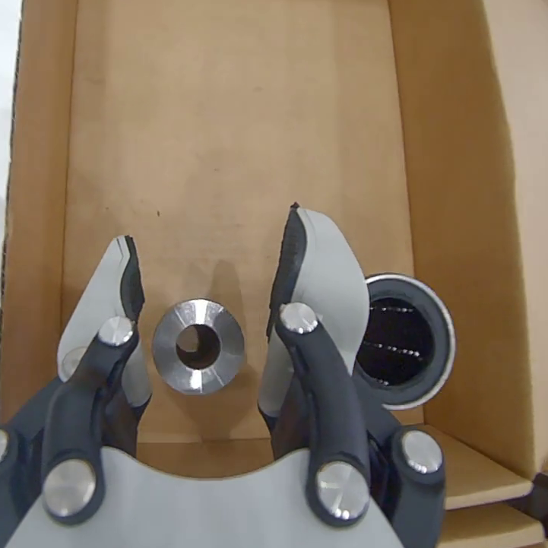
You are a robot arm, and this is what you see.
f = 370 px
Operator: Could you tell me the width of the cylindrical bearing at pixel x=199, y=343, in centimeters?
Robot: It's about 3.8 centimeters across.
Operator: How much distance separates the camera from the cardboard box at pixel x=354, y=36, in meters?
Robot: Roughly 0.231 meters from the viewpoint.
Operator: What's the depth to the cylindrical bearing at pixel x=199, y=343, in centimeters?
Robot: It's about 16.1 centimeters away.
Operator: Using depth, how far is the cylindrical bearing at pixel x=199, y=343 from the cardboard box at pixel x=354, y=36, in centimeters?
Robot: Somewhere around 21.4 centimeters.
